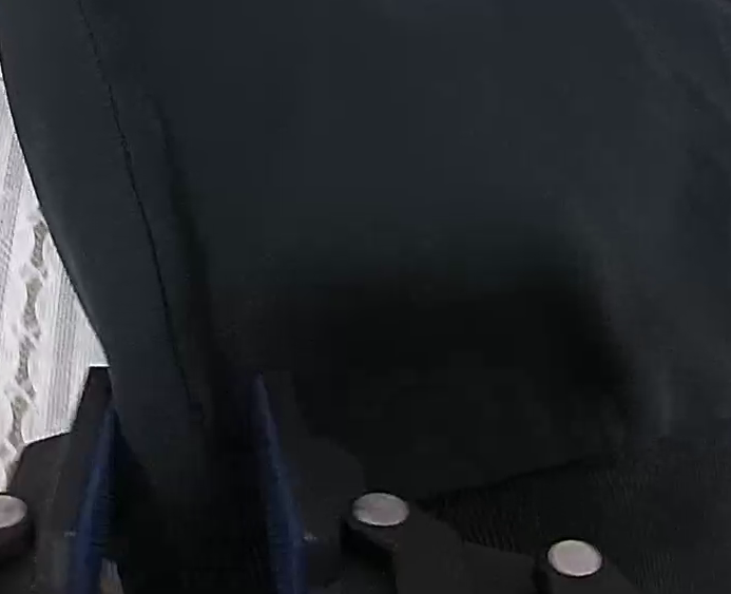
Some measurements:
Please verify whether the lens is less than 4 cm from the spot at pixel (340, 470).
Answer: no
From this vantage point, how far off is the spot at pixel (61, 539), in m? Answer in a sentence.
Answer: Relative to the camera, the spot at pixel (61, 539) sits at a depth of 0.070 m.
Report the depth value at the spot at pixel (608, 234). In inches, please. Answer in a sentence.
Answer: The z-distance from the camera to the spot at pixel (608, 234) is 6.8 in.
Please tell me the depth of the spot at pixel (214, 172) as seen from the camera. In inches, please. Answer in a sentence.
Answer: The camera sees the spot at pixel (214, 172) at a depth of 5.3 in.
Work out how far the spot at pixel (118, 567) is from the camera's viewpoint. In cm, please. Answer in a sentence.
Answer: The spot at pixel (118, 567) lies at roughly 9.8 cm from the camera.
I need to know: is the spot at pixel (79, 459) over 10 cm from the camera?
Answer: no
